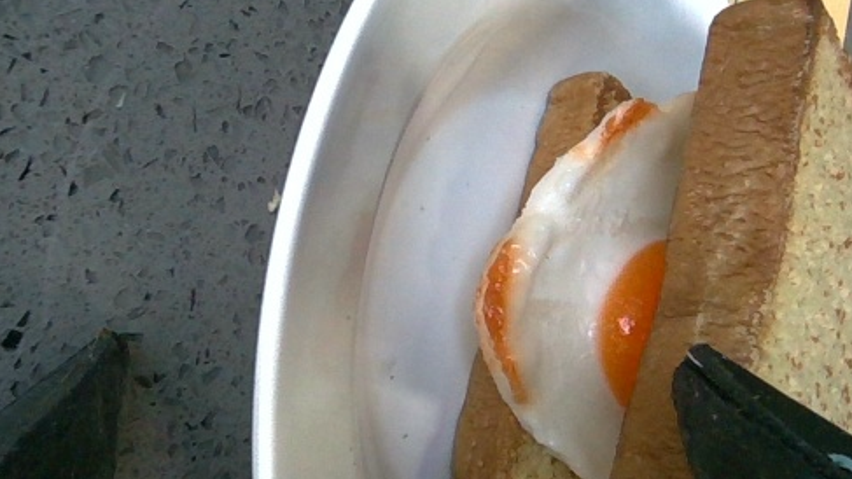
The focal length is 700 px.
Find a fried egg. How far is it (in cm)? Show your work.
Location: (564, 317)
Edges: (530, 433), (621, 104)
Size in the image = √((621 − 530)² + (433 − 104)²) = 341 px
Actual size ≈ 6.9 cm
Distance = focal length × actual size / size in the image = 700 × 6.9 / 341 = 14.2 cm
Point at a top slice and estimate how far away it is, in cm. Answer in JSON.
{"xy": [775, 245], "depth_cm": 11.5}
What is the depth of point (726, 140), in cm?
12.5
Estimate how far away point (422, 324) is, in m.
0.145
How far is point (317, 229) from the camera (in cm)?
9.0
